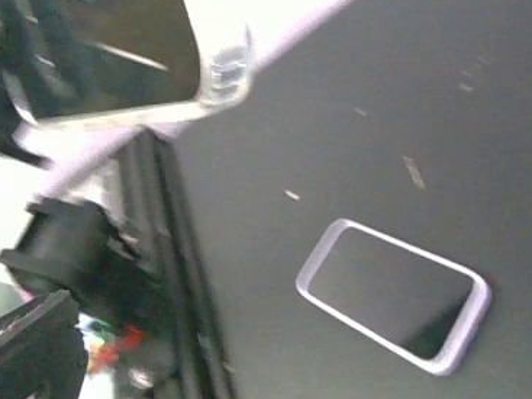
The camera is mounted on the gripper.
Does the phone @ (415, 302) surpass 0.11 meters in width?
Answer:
No
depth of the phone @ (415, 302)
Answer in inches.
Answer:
Around 17.3 inches.
